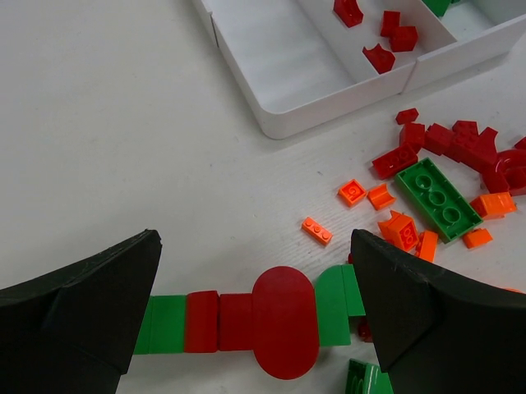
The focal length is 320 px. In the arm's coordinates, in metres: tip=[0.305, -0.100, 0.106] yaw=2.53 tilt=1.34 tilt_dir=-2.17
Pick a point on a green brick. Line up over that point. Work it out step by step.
Green brick: pixel (436, 197)
Spot straight below the gripper: (261, 266)
Gap right in the picture ≈ 0.134 m
Gap up in the picture ≈ 0.061 m
Picture right, in the arm's axes = (cos(yaw), sin(yaw)) = (cos(2.53), sin(2.53)) = (-0.819, 0.574)
Picture up, in the arm's axes = (-sin(yaw), cos(yaw)) = (-0.574, -0.819)
Move = gap right × picture right + gap up × picture up = 0.134 × (-0.819, 0.574) + 0.061 × (-0.574, -0.819) = (-0.145, 0.027) m
Target = tip + move = (0.305, -0.100) + (-0.145, 0.027) = (0.160, -0.073) m
Distance to move = √((-0.145)² + 0.027²) = 0.147 m
Lined up before moving (within 0.02 m)? 0.147 ≥ 0.02, so no
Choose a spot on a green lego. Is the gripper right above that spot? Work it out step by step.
Green lego: pixel (353, 299)
Spot straight below the gripper: (261, 266)
Gap right in the picture ≈ 0.055 m
Gap up in the picture ≈ -0.019 m
Picture right, in the arm's axes = (cos(yaw), sin(yaw)) = (cos(2.53), sin(2.53)) = (-0.819, 0.574)
Picture up, in the arm's axes = (-sin(yaw), cos(yaw)) = (-0.574, -0.819)
Move = gap right × picture right + gap up × picture up = 0.055 × (-0.819, 0.574) + (-0.019) × (-0.574, -0.819) = (-0.034, 0.047) m
Target = tip + move = (0.305, -0.100) + (-0.034, 0.047) = (0.271, -0.053) m
Distance to move = √((-0.034)² + 0.047²) = 0.058 m
Lined up (within 0.02 m)? 0.058 ≥ 0.02, so no
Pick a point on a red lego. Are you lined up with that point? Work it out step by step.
Red lego: pixel (400, 158)
Spot straight below the gripper: (261, 266)
Gap right in the picture ≈ 0.110 m
Gap up in the picture ≈ 0.093 m
Picture right, in the arm's axes = (cos(yaw), sin(yaw)) = (cos(2.53), sin(2.53)) = (-0.819, 0.574)
Picture up, in the arm's axes = (-sin(yaw), cos(yaw)) = (-0.574, -0.819)
Move = gap right × picture right + gap up × picture up = 0.110 × (-0.819, 0.574) + 0.093 × (-0.574, -0.819) = (-0.143, -0.013) m
Target = tip + move = (0.305, -0.100) + (-0.143, -0.013) = (0.162, -0.113) m
Distance to move = √((-0.143)² + (-0.013)²) = 0.144 m
Lined up (within 0.02 m)? 0.144 ≥ 0.02, so no
